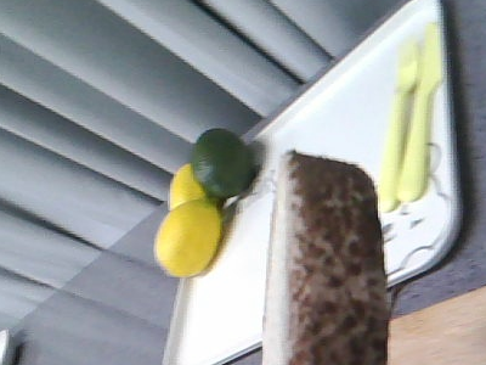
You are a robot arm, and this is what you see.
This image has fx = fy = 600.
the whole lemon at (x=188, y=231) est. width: 0.065 m.
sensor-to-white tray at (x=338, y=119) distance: 0.543 m.
